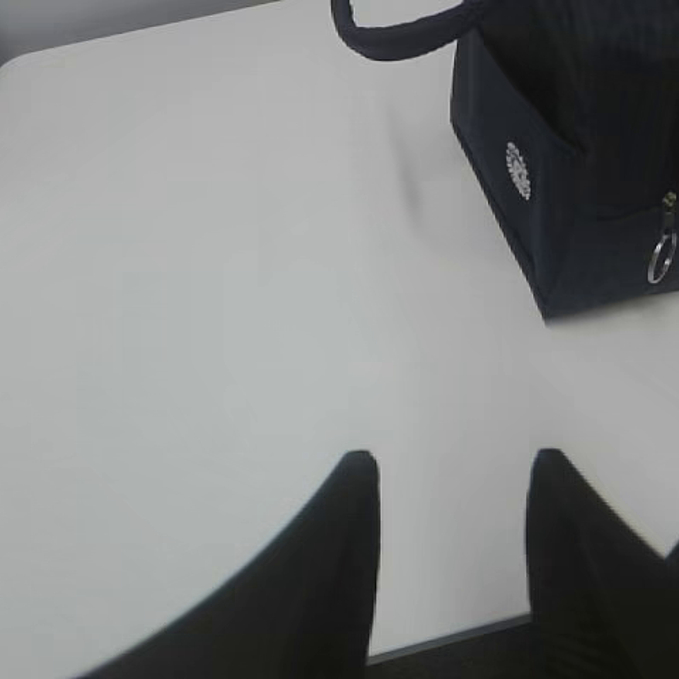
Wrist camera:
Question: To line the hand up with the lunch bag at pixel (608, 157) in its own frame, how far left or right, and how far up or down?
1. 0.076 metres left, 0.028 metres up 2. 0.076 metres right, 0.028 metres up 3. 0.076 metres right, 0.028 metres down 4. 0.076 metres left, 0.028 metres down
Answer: 2. 0.076 metres right, 0.028 metres up

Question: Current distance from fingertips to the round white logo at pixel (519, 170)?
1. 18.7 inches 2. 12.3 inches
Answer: 2. 12.3 inches

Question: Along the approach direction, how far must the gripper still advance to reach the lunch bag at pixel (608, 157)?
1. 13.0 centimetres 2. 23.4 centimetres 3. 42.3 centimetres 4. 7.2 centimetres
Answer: 2. 23.4 centimetres

